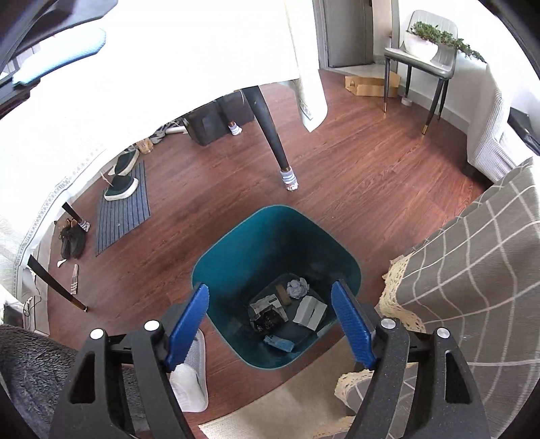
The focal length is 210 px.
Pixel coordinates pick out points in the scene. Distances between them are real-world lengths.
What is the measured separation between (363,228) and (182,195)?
0.736 m

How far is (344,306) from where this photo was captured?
0.306ft

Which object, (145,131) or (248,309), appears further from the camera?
(248,309)

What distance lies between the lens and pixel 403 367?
46mm

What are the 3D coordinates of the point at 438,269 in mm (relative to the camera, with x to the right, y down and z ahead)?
(150, 37, 136)

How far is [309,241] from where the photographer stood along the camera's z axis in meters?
0.386

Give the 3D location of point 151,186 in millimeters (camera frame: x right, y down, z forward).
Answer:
(-610, -214, 932)

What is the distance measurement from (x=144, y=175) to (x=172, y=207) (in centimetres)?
41.0

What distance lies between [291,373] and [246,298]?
0.240m

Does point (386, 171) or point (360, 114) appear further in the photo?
point (360, 114)

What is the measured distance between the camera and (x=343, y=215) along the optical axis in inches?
26.09

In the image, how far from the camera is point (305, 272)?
20.29 inches

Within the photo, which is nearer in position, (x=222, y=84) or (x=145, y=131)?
(x=145, y=131)

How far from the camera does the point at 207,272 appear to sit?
0.356 meters

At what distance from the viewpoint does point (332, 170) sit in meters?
0.787

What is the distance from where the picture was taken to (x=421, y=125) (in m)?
0.912

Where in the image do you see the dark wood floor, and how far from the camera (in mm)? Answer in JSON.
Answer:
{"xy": [354, 176], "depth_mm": 752}

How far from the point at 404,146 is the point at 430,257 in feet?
3.070

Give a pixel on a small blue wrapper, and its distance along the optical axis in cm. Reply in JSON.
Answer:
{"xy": [278, 343], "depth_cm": 43.9}

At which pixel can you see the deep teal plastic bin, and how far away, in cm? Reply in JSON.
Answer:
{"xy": [236, 243], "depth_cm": 37.7}
